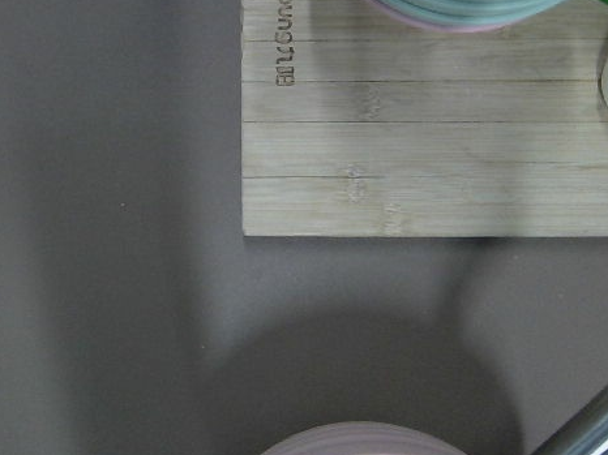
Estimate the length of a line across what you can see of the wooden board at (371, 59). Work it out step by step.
True size ≈ 19.6 cm
Edge pixels: (243, 59), (604, 59)
Size in pixels = 604 - 243 = 361 px
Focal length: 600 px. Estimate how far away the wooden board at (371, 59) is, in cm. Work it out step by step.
Distance = focal length * true size / size in pixels = 600 * 19.6 / 361 = 32.6 cm
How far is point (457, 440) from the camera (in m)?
0.355
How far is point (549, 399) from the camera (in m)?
0.350
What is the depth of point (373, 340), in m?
0.352
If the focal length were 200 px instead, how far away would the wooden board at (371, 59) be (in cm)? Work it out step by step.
Distance = focal length * true size / size in pixels = 200 * 19.6 / 361 = 10.9 cm
